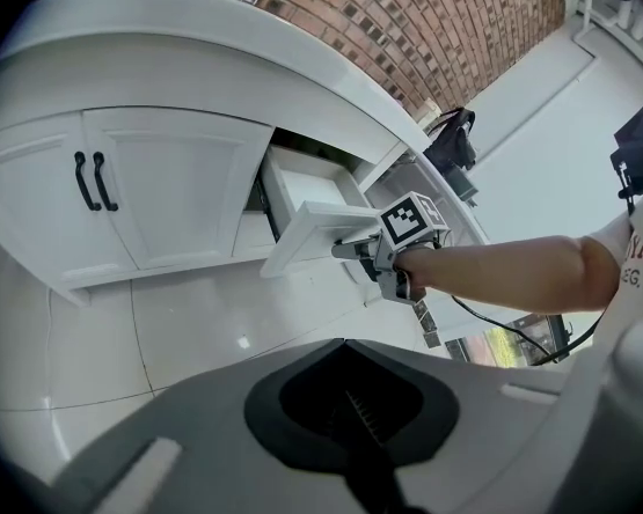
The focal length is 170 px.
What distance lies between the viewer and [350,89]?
0.199 m

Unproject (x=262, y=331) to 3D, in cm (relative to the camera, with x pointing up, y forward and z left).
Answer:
(-31.7, 70.4, 25.4)

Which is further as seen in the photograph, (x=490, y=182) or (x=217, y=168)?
(x=490, y=182)

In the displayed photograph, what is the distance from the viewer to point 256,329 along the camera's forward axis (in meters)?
0.697

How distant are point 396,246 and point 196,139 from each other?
1.134ft

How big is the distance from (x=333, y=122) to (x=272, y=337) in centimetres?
77.8

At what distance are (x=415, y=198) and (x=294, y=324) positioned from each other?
0.754 m

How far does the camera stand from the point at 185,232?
0.382 metres

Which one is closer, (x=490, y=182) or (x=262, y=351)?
(x=262, y=351)

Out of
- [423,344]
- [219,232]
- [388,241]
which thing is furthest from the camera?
[423,344]

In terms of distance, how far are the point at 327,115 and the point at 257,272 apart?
2.361 ft

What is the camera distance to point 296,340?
0.762m

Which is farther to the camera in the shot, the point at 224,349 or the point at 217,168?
the point at 224,349

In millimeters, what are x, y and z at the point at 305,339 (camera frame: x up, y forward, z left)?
(-391, 787, 81)

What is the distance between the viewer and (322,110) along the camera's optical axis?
0.251m

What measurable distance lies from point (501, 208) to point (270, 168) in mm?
1348

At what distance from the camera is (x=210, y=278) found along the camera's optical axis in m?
0.683

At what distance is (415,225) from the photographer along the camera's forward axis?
0.209 m

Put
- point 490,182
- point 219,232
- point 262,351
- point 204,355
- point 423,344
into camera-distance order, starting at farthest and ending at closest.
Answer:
point 423,344 > point 490,182 > point 262,351 > point 204,355 > point 219,232

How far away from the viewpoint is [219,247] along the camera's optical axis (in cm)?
49.9

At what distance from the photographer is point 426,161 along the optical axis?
575mm

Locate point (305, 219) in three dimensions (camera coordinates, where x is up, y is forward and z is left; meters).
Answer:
(0.051, 0.234, 0.022)

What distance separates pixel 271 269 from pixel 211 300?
18.36 inches
